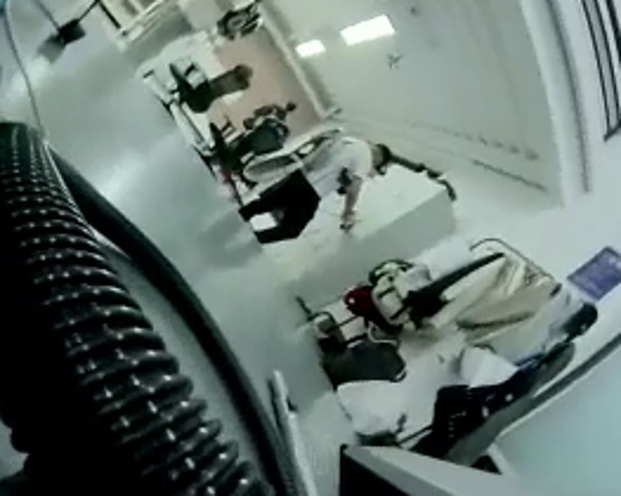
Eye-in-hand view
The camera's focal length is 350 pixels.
The camera sees the spot at column 499, row 218 at a depth of 3.33 m.
Seen from the camera, of the spot at column 272, row 201 and the spot at column 249, row 149 the further one is the spot at column 249, row 149.
Taking depth into account, the spot at column 312, row 298 and the spot at column 426, row 180 are 1.55 m apart.
From the viewpoint of this photo, the spot at column 426, row 180 is 3.46 m away.
The camera's distance to the spot at column 388, row 324 comes out to 2.67 m.
